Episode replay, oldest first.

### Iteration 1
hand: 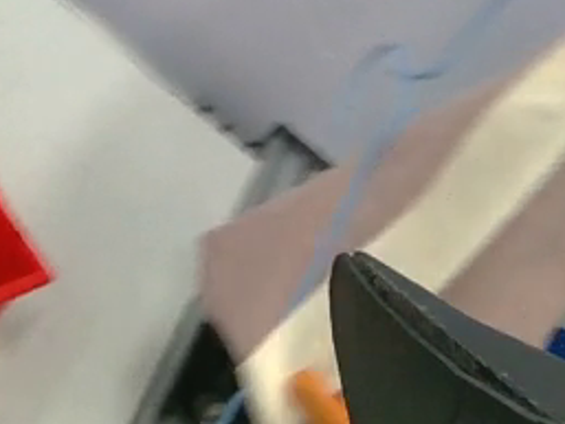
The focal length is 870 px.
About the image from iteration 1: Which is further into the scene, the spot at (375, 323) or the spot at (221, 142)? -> spot at (221, 142)
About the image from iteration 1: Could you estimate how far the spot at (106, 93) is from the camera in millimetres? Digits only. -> 783

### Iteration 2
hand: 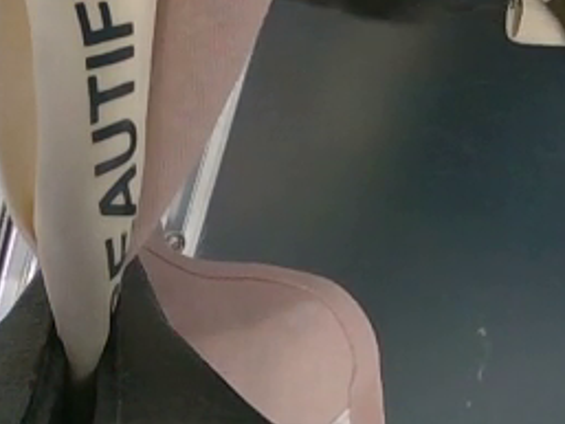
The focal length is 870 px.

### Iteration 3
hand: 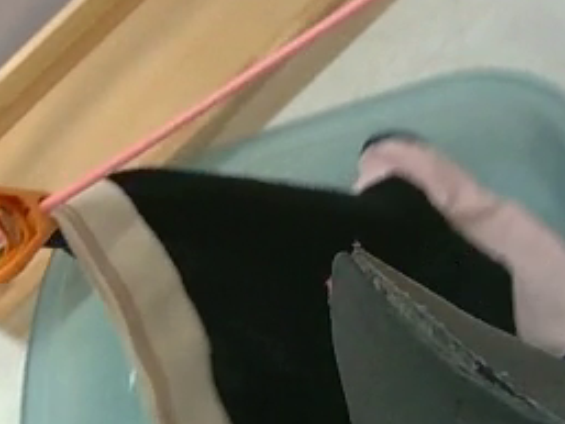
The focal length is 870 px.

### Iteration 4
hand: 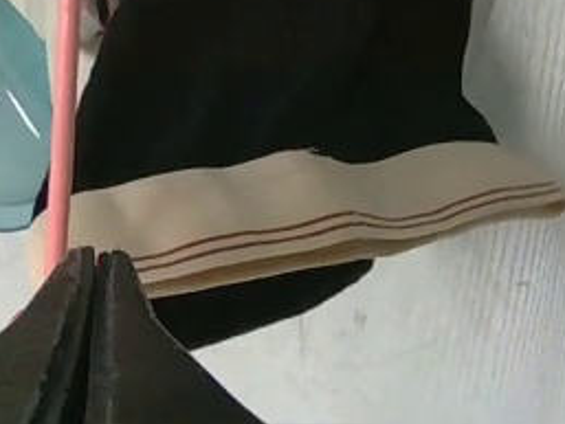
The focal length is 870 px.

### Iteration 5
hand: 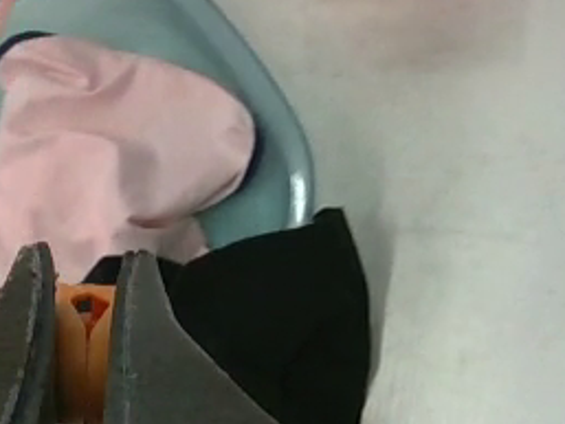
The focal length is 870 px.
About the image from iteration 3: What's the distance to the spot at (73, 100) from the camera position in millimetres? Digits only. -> 783
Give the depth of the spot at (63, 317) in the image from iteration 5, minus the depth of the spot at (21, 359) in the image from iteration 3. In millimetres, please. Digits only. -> -556
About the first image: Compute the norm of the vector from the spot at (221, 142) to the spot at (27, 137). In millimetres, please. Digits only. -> 228
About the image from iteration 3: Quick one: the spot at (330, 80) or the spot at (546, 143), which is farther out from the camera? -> spot at (330, 80)
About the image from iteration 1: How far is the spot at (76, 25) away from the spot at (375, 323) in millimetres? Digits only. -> 746
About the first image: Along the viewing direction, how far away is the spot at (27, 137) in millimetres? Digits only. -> 681
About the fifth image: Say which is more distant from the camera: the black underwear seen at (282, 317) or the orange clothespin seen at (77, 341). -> black underwear
